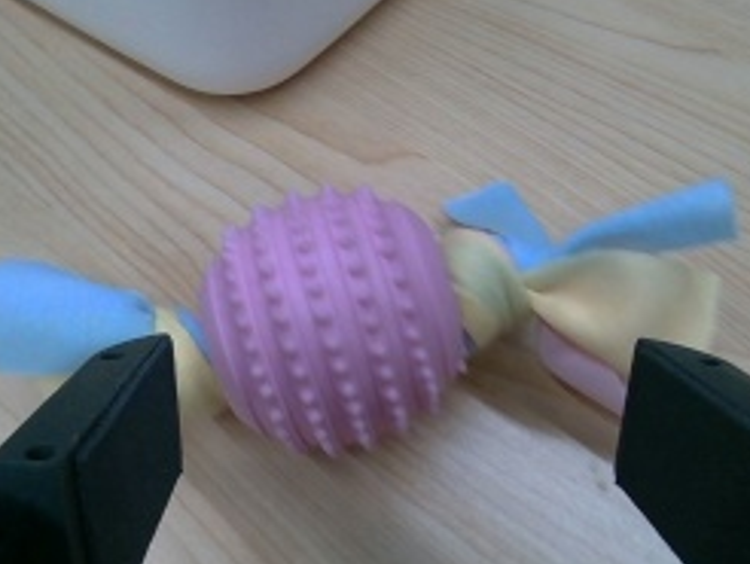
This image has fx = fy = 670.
The width of the pink studded ball is 4.8 centimetres.
The camera depth at the pink studded ball is 12.2 centimetres.
